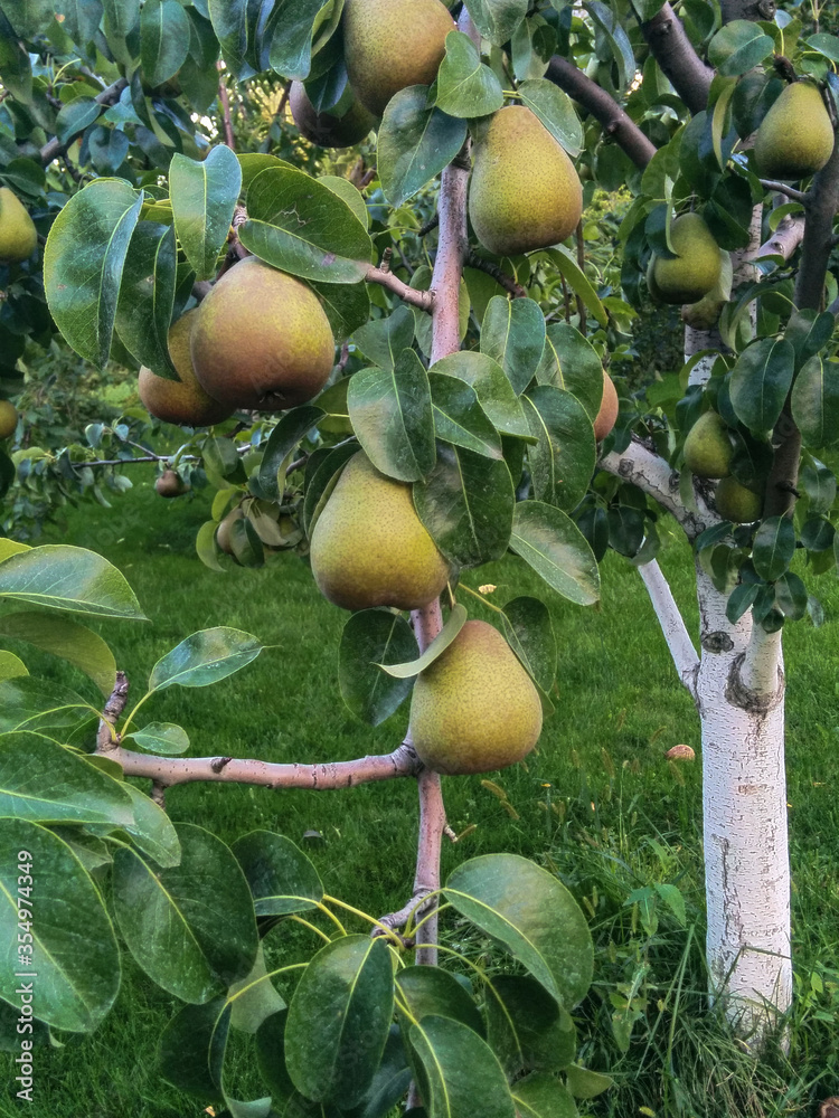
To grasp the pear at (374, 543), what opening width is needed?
70mm
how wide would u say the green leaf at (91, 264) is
45mm
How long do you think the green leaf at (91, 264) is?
102mm
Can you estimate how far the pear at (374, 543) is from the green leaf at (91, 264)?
226mm
